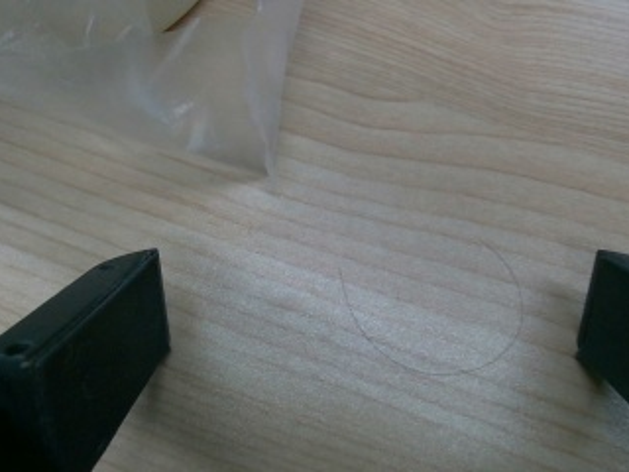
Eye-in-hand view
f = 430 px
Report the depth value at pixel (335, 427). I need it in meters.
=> ~0.091 m.
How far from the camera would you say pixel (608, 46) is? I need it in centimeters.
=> ~12.4 cm.
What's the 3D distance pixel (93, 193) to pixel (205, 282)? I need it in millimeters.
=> ~40 mm.
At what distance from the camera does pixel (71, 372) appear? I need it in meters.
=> ~0.058 m.
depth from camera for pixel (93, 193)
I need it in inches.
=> ~4.5 in.
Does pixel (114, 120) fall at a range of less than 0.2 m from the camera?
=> Yes.
